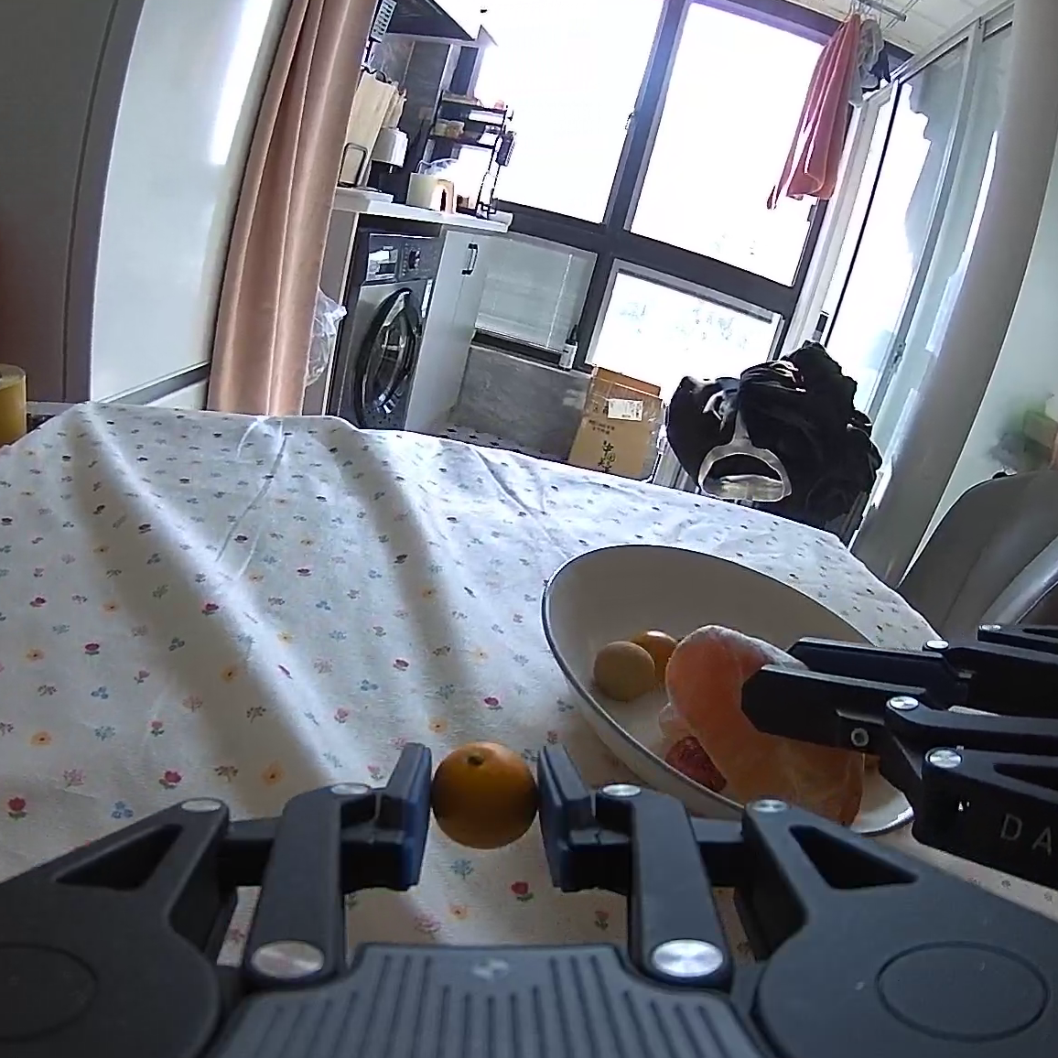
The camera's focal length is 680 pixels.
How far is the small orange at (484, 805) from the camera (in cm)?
14.1
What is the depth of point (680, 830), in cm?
8.6
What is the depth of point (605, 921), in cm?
20.9
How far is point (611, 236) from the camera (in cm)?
253.7
